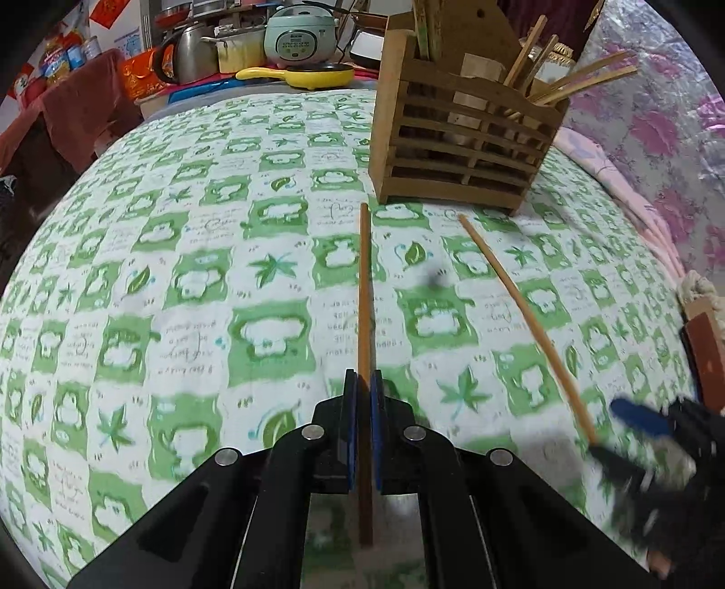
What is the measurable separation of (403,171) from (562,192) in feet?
0.904

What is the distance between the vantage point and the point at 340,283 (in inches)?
6.34

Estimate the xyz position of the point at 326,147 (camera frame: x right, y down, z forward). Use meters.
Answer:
(-0.040, -0.173, 0.260)

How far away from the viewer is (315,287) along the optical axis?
0.516 feet

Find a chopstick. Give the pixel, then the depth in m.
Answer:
[364, 290], 0.160 m

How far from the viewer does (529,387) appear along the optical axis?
5.48 inches

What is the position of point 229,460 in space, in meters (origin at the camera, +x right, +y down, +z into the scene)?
(-0.038, 0.042, 0.063)

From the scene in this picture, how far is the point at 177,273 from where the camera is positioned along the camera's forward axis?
0.150m

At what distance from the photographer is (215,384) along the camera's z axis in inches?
4.67

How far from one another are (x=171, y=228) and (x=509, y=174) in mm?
281

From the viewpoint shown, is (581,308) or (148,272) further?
(581,308)

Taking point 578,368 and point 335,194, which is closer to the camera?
point 578,368

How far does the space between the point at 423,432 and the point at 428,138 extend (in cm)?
18.6

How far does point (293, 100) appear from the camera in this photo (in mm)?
358

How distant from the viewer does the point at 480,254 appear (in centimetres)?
19.4

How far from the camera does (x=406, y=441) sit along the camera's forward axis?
76mm

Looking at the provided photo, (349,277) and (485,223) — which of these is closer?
(349,277)
